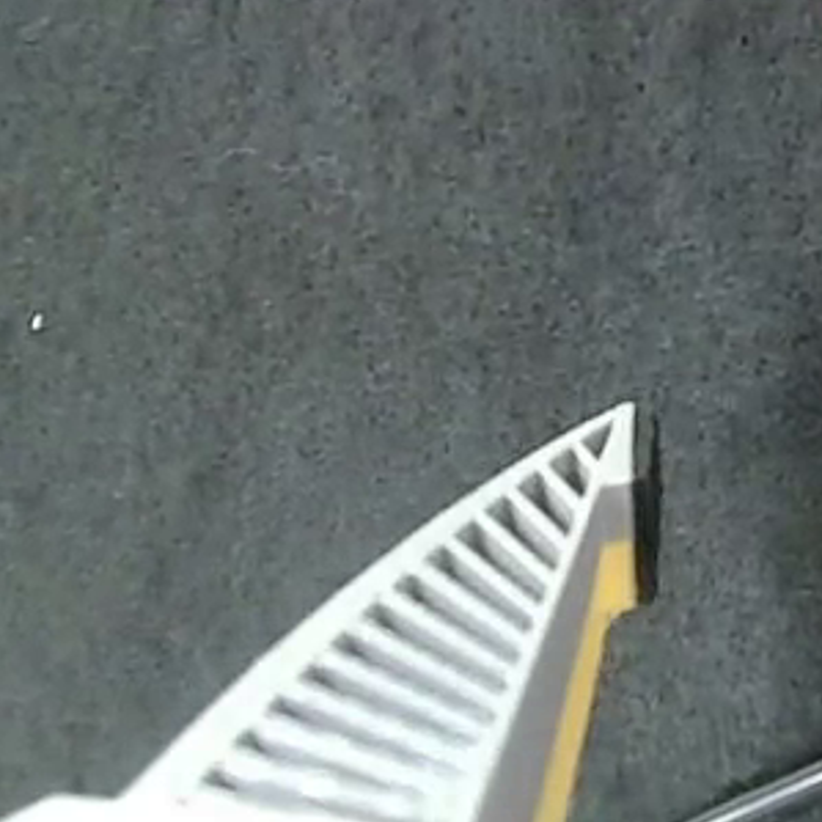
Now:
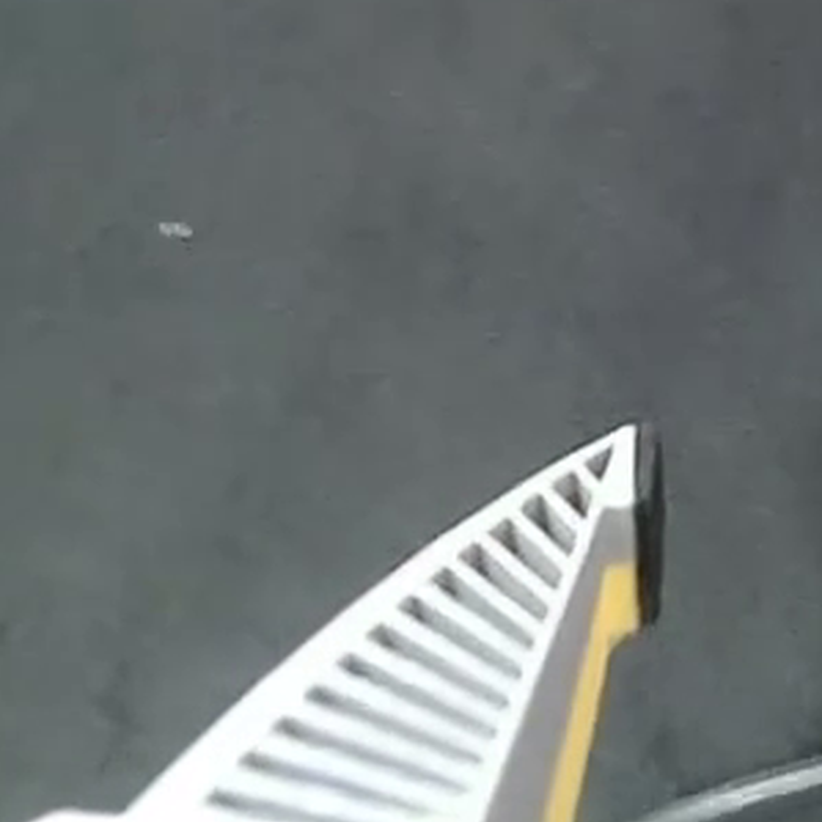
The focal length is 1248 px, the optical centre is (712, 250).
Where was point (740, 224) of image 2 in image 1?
[617, 228]
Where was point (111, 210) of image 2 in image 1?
out of view
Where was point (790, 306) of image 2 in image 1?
[681, 307]
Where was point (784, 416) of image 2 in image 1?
[694, 425]
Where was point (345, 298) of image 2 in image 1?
[231, 372]
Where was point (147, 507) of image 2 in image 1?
[74, 619]
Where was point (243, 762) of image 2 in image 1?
on the gripper
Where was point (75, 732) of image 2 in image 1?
out of view
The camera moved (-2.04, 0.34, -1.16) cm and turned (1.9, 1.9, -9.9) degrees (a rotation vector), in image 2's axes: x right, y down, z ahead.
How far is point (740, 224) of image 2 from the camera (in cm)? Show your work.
In image 1: (617, 228)
Lens distortion: small
Without the rotation = (617, 228) rotated by (-1.9, -1.9, 9.9) degrees = (577, 250)
Parallax in x = 577 - 740 = -163 px
Pixels from centre = 577 - 712 = -135 px
Depth = (focal length * move right - pixels from centre * move ahead) / parallax = (1248 * (-2.04) - (-135) * (-1.16)) / (-163) = (-2545.92 - 156.6) / (-163) = -2702.52 / (-163) = 16.6 cm
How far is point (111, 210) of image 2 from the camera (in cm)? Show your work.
In image 1: out of view, so can't triangulate
Depth by eye: about 18.9 cm
